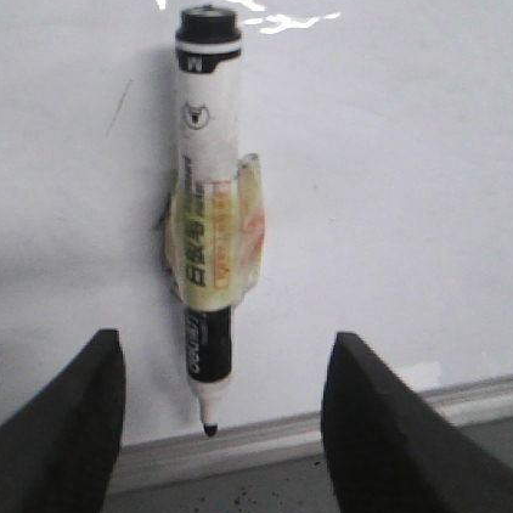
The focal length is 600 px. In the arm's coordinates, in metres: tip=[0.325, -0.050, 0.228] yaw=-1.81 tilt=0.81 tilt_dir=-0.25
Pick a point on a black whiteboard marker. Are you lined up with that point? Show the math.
Black whiteboard marker: at (207, 240)
Where the gripper would land if it went straight down: (216, 421)
Error right in the picture ≈ -0.005 m
Error up in the picture ≈ 0.040 m
Picture right, in the arm's axes = (cos(yaw), sin(yaw)) = (cos(-1.81), sin(-1.81)) = (-0.237, -0.972)
Picture up, in the arm's axes = (-sin(yaw), cos(yaw)) = (0.972, -0.237)
Move = error right · picture right + error up · picture up = -0.005 · (-0.237, -0.972) + 0.040 · (0.972, -0.237) = (0.040, -0.005) m
Goal = tip + move = (0.325, -0.050) + (0.040, -0.005) = (0.365, -0.055) m
Distance to move = √(0.040² + (-0.005)²) = 0.040 m
Lined up (within 0.02 m)? 0.040 ≥ 0.02, so no
